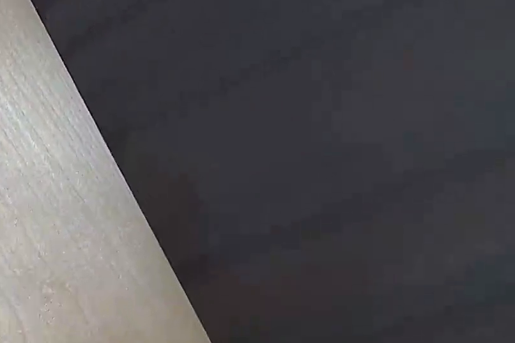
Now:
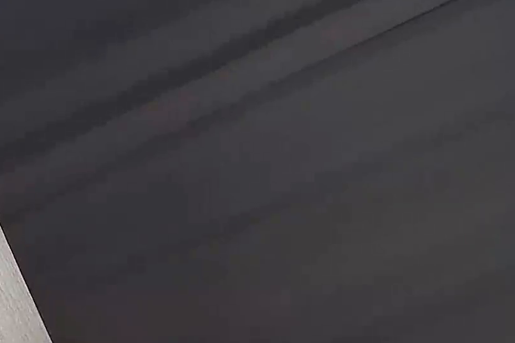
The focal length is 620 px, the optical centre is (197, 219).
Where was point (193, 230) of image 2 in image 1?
[283, 45]
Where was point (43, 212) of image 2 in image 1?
[118, 34]
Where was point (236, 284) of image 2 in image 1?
[331, 104]
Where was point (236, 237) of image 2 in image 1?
[330, 51]
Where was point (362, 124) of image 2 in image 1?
out of view
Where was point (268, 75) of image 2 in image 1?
out of view
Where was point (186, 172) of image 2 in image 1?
out of view
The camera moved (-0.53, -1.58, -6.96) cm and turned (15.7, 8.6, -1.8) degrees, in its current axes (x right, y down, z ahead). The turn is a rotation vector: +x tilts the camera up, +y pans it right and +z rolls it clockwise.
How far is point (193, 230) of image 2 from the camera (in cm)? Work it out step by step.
Same point in image 1: (283, 45)
Lens distortion: small
Corrected for the turn = (283, 45) rotated by (-15.7, -8.6, 1.8) degrees = (190, 222)
Parallax in y = 222 - 230 = -8 px, too small to triangulate
Depth by eye: about 100.0 cm
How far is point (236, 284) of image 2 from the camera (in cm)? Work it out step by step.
Same point in image 1: (331, 104)
Lens distortion: small
Corrected for the turn = (331, 104) rotated by (-15.7, -8.6, 1.8) degrees = (235, 279)
Parallax in y = 279 - 284 = -5 px, too small to triangulate
Depth by eye: about 99.9 cm
